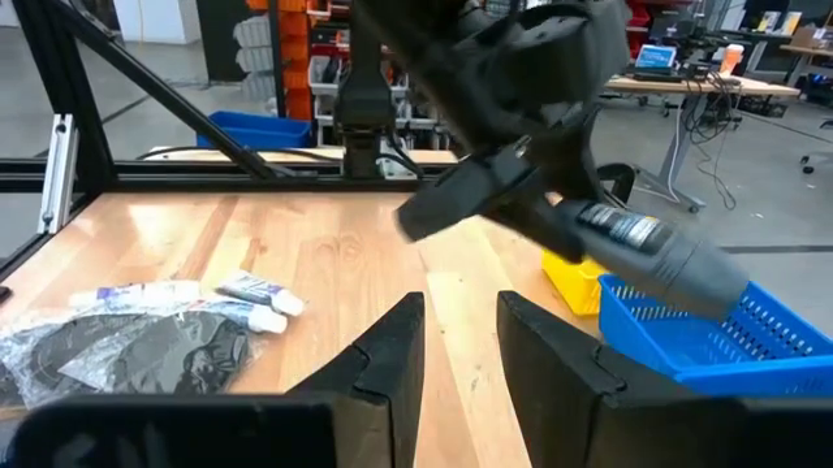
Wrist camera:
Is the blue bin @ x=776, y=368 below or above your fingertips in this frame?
below

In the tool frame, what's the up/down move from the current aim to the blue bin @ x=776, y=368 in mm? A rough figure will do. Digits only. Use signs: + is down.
139

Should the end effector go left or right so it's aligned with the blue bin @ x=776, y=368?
right

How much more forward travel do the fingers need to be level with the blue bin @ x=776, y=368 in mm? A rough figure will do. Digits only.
152

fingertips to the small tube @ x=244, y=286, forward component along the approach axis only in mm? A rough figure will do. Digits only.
267

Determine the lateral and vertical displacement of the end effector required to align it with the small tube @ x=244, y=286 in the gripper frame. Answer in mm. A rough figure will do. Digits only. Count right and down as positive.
(-180, 133)

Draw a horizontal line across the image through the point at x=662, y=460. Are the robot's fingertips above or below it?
above

